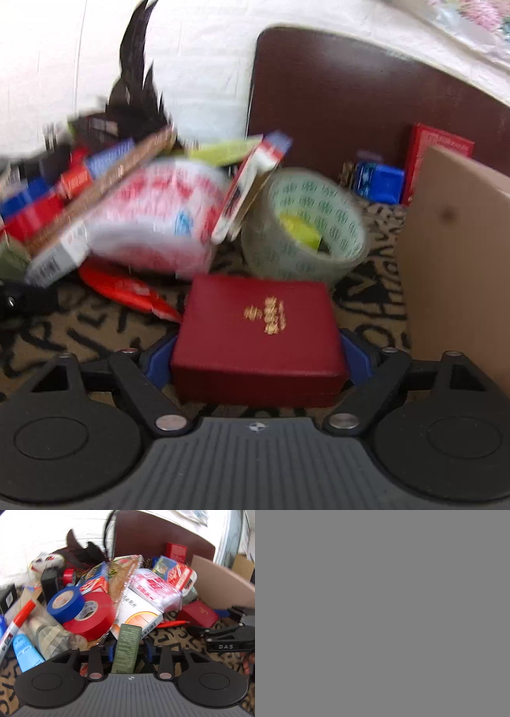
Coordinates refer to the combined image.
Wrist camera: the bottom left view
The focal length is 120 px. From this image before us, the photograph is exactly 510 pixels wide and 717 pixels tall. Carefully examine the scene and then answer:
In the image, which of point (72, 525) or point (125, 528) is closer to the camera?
point (72, 525)

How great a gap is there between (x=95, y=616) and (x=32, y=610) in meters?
0.100

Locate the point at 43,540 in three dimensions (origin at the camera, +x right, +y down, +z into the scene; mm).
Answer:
(-274, -226, 244)

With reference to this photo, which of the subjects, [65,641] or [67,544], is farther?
[67,544]

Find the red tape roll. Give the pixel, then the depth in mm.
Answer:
(94, 615), 141 mm

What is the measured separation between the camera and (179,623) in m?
0.205

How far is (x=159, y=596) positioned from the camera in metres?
0.177

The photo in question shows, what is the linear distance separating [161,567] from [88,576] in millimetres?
167

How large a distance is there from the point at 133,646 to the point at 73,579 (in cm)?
17.5

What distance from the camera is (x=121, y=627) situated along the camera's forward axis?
134 millimetres

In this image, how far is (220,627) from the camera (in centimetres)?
22.7

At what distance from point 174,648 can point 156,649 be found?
3.25 inches

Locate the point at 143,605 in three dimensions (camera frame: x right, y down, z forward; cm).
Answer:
(1.9, -1.1, 17.4)

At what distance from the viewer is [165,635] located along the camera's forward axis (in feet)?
0.629

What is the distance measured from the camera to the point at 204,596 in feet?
0.990

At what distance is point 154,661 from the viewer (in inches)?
3.91

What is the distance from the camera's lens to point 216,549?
796 mm

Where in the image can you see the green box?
(127, 650)

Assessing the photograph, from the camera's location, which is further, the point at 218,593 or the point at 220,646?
the point at 218,593
